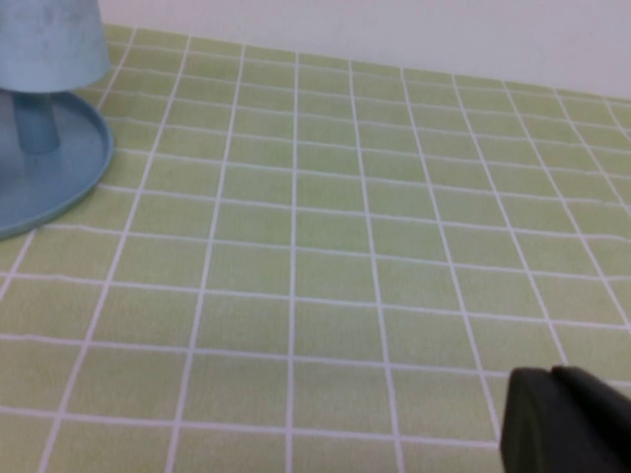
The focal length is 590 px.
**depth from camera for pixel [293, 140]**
approx. 46.2 centimeters

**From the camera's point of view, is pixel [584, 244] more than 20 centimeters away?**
yes

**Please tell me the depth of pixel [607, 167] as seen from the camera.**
approx. 50.2 centimeters

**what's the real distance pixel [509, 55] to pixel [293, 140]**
approx. 25.7 centimeters

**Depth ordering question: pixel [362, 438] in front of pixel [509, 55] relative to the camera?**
yes

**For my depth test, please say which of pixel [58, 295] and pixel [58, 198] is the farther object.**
pixel [58, 198]

